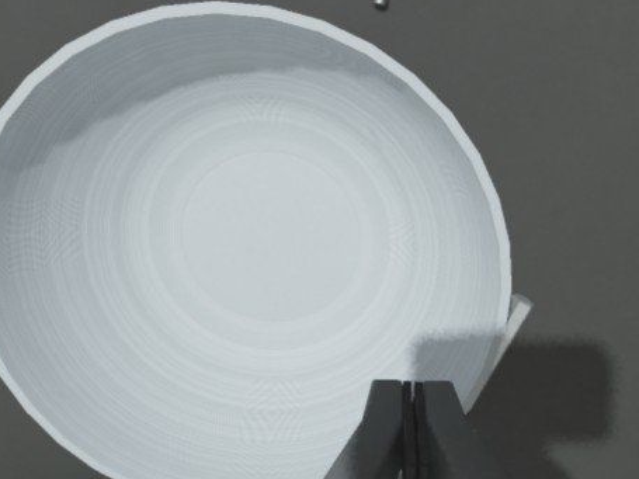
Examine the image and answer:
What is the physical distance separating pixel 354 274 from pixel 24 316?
0.114 meters

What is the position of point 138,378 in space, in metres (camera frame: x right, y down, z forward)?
(-0.067, 0.052, 0.248)

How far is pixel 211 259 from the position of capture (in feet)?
0.836

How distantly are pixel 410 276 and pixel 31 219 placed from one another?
131 mm

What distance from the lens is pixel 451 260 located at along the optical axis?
21.9 cm

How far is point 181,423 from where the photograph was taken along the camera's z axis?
24.6cm

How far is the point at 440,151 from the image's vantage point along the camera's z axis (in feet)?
0.647

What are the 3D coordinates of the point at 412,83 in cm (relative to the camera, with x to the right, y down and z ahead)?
(2.6, -4.4, 17.5)

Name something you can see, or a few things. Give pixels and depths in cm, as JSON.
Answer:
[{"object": "bowl", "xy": [228, 249], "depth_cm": 25.3}]

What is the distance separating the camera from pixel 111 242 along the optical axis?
245 mm

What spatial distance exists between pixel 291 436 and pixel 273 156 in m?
0.106

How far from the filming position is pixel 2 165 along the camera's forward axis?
203 mm

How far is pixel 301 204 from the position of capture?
24.4cm

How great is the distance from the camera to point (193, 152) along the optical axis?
241 millimetres
